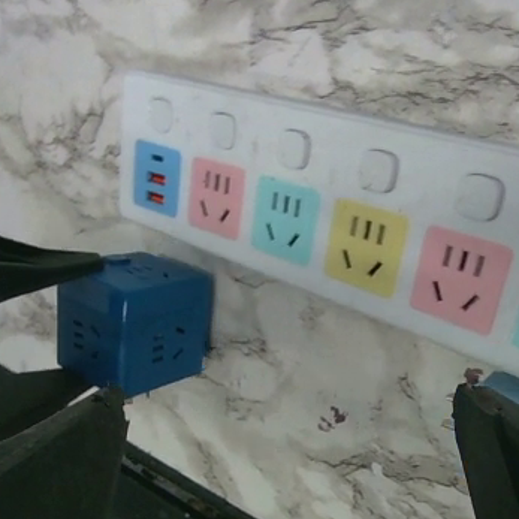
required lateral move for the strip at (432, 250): Right.
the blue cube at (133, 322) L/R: Left.
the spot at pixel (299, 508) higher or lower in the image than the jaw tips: Lower.
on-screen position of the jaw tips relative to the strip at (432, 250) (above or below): Below.
